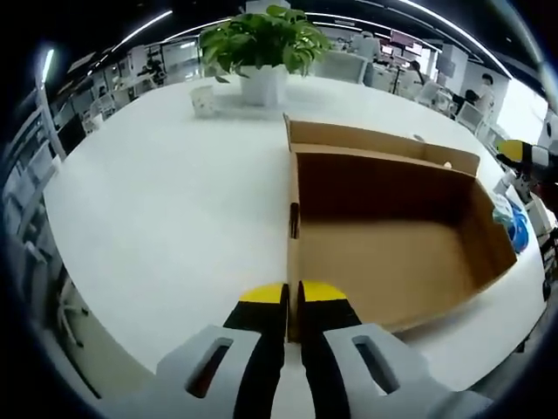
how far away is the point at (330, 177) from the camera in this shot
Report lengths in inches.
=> ~7.4 in
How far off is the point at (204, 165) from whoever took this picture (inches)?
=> ~11.7 in
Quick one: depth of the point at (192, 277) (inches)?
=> ~6.8 in
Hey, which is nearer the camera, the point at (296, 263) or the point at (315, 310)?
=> the point at (315, 310)
